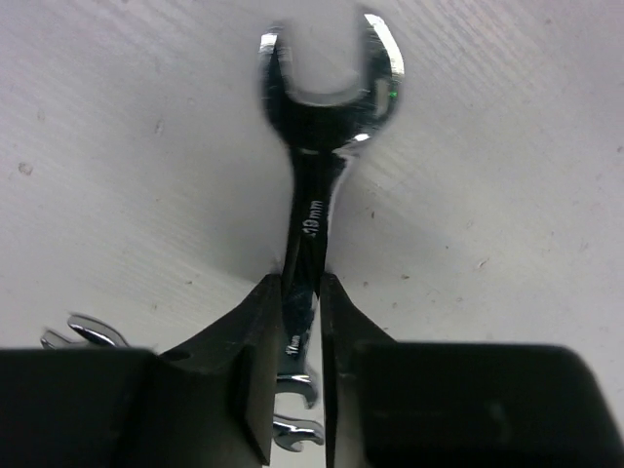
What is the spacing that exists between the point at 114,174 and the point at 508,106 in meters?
0.12

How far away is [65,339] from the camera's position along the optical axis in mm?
163

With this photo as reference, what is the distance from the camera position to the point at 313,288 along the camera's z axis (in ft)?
0.47

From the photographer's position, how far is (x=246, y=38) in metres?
0.10

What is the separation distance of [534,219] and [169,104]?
0.12 meters

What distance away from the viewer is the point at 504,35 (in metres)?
0.10

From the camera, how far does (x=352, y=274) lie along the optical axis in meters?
0.14

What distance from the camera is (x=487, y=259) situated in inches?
5.62

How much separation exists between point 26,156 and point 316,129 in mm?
86

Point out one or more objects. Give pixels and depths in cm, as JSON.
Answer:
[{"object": "wrench", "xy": [314, 186], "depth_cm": 11.9}]

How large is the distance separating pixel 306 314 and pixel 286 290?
0.051 feet

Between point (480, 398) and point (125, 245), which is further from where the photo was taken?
point (125, 245)

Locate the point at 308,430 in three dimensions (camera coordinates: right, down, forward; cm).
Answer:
(-0.3, 11.0, 21.8)

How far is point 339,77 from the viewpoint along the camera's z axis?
10.1 centimetres

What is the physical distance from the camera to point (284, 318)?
0.15m

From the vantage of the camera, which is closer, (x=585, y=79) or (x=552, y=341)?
(x=585, y=79)

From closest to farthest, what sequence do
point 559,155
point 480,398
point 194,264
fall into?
point 480,398, point 559,155, point 194,264

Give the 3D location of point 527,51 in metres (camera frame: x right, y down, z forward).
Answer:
(0.056, -0.049, 0.099)
